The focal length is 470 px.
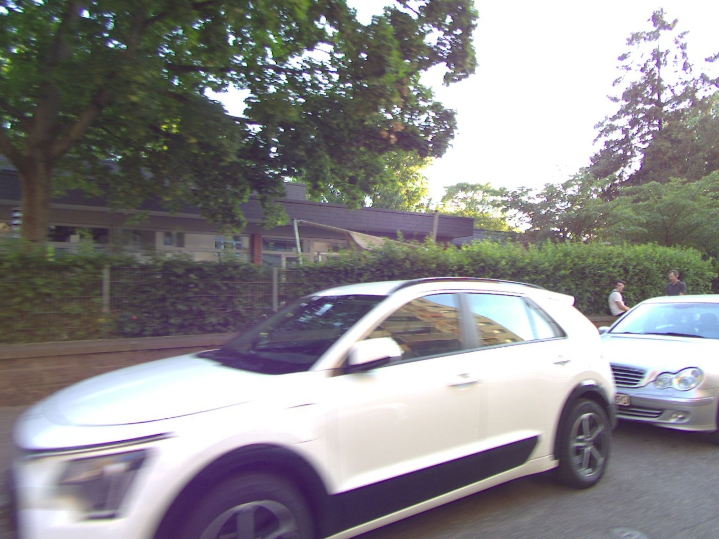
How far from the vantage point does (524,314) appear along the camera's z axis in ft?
11.8

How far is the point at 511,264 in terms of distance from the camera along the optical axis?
10888 millimetres

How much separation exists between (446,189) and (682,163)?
24617 millimetres

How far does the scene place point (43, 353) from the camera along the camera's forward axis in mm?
5534

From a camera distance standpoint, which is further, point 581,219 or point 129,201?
point 581,219

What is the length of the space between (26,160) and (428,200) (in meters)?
56.3

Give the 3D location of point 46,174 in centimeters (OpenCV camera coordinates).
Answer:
(-482, -141, 711)

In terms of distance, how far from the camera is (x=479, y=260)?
10.3m

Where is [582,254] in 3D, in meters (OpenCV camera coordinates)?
(5.79, -0.37, 12.28)

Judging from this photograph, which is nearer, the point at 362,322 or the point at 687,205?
the point at 362,322

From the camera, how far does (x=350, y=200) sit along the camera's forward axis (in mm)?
11536

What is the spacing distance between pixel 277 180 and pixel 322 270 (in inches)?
114

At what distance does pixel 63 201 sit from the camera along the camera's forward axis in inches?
465

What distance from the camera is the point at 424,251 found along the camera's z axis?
9.39 meters

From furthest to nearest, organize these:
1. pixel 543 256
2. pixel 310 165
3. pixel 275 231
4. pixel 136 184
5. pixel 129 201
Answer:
pixel 275 231, pixel 543 256, pixel 310 165, pixel 129 201, pixel 136 184

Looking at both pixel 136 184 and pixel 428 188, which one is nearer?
pixel 136 184

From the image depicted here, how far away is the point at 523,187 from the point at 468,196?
36643 millimetres

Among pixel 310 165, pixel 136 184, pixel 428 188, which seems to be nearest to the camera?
pixel 136 184

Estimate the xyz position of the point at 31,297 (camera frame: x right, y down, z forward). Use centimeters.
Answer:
(-501, 40, 701)

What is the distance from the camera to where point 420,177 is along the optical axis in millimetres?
58694

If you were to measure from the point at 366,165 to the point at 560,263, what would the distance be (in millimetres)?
5362

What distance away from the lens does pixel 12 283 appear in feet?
19.5

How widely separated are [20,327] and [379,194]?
164 ft
